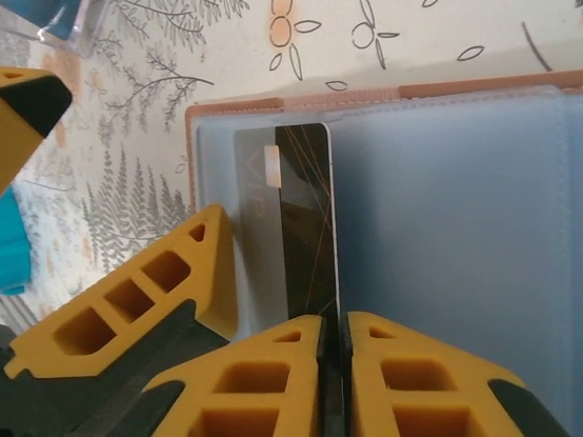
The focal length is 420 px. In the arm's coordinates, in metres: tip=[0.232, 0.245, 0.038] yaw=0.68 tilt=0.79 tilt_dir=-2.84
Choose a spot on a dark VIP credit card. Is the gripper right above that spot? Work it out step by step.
Dark VIP credit card: at (302, 217)
Going straight down, the gripper lands at: (386, 304)
Gap right in the picture ≈ -0.013 m
Gap up in the picture ≈ 0.025 m
Picture right, in the arm's axes = (cos(yaw), sin(yaw)) = (cos(0.68), sin(0.68)) = (0.778, 0.629)
Picture up, in the arm's axes = (-sin(yaw), cos(yaw)) = (-0.629, 0.778)
Move = gap right × picture right + gap up × picture up = -0.013 × (0.778, 0.629) + 0.025 × (-0.629, 0.778) = (-0.026, 0.011) m
New position = tip + move = (0.232, 0.245) + (-0.026, 0.011) = (0.206, 0.256) m
Distance to move = √((-0.026)² + 0.011²) = 0.028 m
Lined up (within 0.02 m)? 0.028 ≥ 0.02, so no
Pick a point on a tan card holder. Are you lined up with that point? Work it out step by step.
Tan card holder: at (489, 82)
Going straight down, the gripper lands at: (386, 304)
Gap right in the picture ≈ 0.021 m
Gap up in the picture ≈ 0.055 m
Picture right, in the arm's axes = (cos(yaw), sin(yaw)) = (cos(0.68), sin(0.68)) = (0.778, 0.629)
Picture up, in the arm's axes = (-sin(yaw), cos(yaw)) = (-0.629, 0.778)
Move = gap right × picture right + gap up × picture up = 0.021 × (0.778, 0.629) + 0.055 × (-0.629, 0.778) = (-0.018, 0.056) m
New position = tip + move = (0.232, 0.245) + (-0.018, 0.056) = (0.214, 0.301) m
Distance to move = √((-0.018)² + 0.056²) = 0.059 m
Lined up (within 0.02 m)? 0.059 ≥ 0.02, so no
